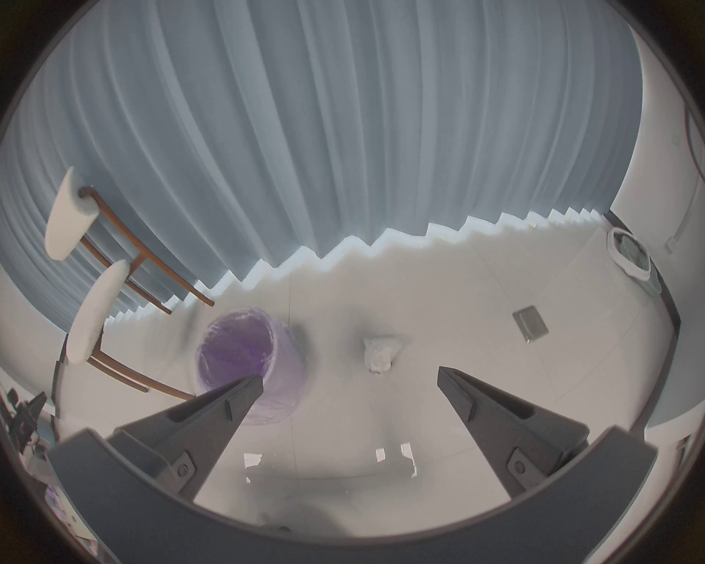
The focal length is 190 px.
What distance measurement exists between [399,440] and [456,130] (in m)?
0.892

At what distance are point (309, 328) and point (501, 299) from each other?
68.1cm

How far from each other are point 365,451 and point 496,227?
104.0 centimetres

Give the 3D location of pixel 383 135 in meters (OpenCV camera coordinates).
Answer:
(0.098, -0.447, 0.488)

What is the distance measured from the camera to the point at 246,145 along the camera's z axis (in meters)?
0.442

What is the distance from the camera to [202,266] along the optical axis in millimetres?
709

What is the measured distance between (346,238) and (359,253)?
8.9 centimetres

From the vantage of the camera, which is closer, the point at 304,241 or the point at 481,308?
the point at 481,308

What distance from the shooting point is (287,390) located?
361 mm

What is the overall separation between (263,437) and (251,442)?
5.0 centimetres

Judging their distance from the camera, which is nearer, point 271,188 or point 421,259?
point 271,188

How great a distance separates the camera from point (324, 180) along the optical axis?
22.70 inches

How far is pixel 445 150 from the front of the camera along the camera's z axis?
0.490 m

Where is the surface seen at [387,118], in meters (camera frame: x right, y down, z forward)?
(0.106, -0.480, 0.446)

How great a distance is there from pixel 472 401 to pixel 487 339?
58.7cm

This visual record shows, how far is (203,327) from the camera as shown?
0.691 metres

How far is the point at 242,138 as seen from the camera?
0.421 m

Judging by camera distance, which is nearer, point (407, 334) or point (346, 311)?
point (407, 334)

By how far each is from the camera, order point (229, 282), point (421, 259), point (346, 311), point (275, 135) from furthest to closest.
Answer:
1. point (229, 282)
2. point (421, 259)
3. point (346, 311)
4. point (275, 135)

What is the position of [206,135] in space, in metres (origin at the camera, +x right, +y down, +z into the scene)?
(-0.381, -0.383, 0.342)

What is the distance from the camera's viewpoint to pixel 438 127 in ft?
1.406

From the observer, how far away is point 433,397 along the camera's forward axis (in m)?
0.441

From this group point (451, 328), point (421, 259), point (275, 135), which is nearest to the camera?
point (275, 135)
